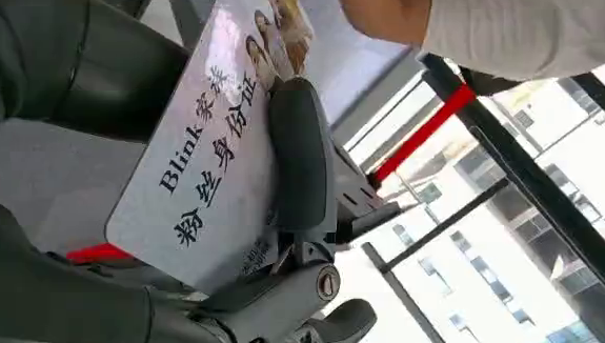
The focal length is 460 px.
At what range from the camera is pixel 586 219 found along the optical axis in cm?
314.3

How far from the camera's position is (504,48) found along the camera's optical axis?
72.2 cm

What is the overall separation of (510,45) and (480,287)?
11.109 feet

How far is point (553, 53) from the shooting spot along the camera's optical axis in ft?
2.349

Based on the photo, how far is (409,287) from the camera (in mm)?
4105

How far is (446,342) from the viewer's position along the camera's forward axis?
3.889m

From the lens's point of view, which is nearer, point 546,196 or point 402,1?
point 402,1

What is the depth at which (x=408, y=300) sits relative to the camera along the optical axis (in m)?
4.089

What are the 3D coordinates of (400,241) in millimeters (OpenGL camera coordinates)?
(894, -646, -4165)

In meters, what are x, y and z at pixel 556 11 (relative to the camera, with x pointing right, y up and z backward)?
(0.375, 0.237, -0.689)

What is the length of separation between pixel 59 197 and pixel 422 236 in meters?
2.926

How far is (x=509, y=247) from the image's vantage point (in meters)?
3.550

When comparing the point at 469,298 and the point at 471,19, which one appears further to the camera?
the point at 469,298

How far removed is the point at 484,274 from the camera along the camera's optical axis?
3.677 m

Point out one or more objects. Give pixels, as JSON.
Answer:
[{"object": "card", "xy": [217, 140]}]

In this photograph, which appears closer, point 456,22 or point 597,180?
point 456,22

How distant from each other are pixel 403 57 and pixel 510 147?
3.689 feet

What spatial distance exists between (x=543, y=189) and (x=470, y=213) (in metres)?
0.617
